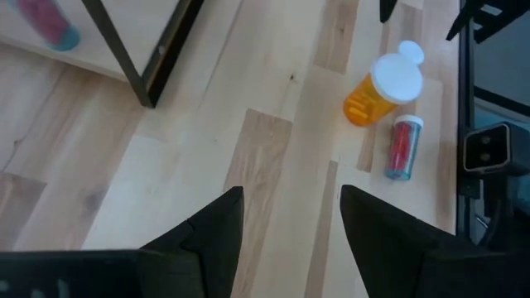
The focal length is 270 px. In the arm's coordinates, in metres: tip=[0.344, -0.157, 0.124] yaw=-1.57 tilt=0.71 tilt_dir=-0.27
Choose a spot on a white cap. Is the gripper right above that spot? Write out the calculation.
White cap: at (394, 71)
Going straight down, the gripper lands at: (246, 221)
Offset right in the image ≈ 0.112 m
Offset up in the image ≈ 0.118 m
Image right, in the arm's axes = (cos(yaw), sin(yaw)) = (cos(-1.57), sin(-1.57)) = (0.001, -1.000)
Image up, in the arm's axes = (-sin(yaw), cos(yaw)) = (1.000, 0.001)
Move = offset right * image right + offset up * image up = 0.112 * (0.001, -1.000) + 0.118 * (1.000, 0.001) = (0.118, -0.112) m
New position = tip + move = (0.344, -0.157) + (0.118, -0.112) = (0.462, -0.269) m
Distance to move = sqrt(0.118^2 + (-0.112)^2) = 0.163 m
Lined up (within 0.02 m)? 0.163 >= 0.02, so no
